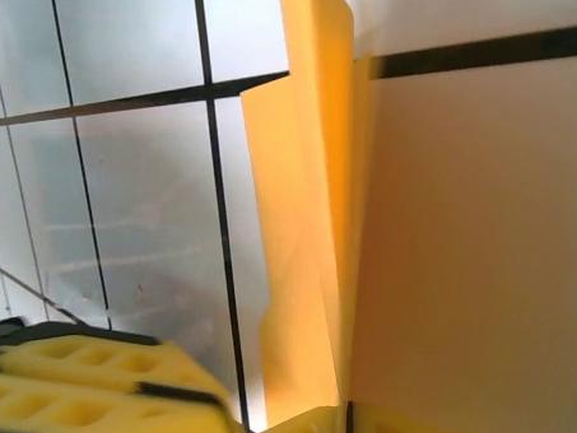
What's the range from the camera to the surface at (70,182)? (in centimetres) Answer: The depth is 22.8 centimetres.
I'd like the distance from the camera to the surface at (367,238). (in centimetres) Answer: The surface at (367,238) sits about 10.1 centimetres away.
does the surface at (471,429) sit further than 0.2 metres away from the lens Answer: No
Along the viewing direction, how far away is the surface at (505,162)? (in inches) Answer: The surface at (505,162) sits about 3.0 inches away.
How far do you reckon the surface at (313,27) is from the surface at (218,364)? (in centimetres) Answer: Just about 10.6 centimetres.
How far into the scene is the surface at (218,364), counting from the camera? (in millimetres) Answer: It's roughly 158 millimetres from the lens.
